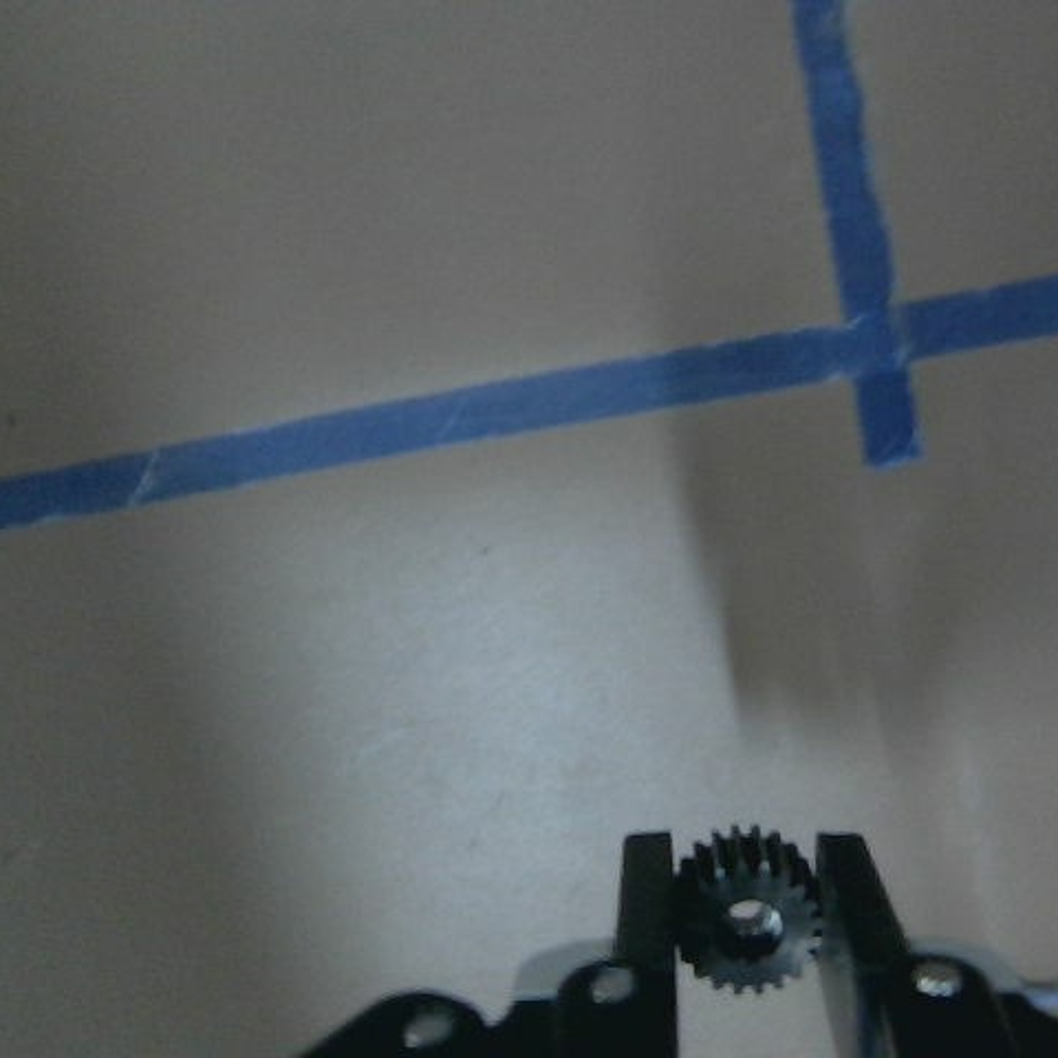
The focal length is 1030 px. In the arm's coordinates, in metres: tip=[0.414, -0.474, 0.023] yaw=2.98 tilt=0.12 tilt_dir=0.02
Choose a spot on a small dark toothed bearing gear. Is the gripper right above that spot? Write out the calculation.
Small dark toothed bearing gear: at (748, 909)
Spot straight below the gripper: (743, 898)
Error right in the image ≈ 0.001 m
Error up in the image ≈ 0.004 m
Image right, in the arm's axes = (cos(yaw), sin(yaw)) = (cos(2.98), sin(2.98)) = (-0.987, 0.161)
Image up, in the arm's axes = (-sin(yaw), cos(yaw)) = (-0.161, -0.987)
Move = error right * image right + error up * image up = 0.001 * (-0.987, 0.161) + 0.004 * (-0.161, -0.987) = (-0.002, -0.004) m
Target = tip + move = (0.414, -0.474) + (-0.002, -0.004) = (0.412, -0.478) m
Distance to move = sqrt((-0.002)^2 + (-0.004)^2) = 0.004 m
Lined up (within 0.02 m)? 0.004 < 0.02, so yes
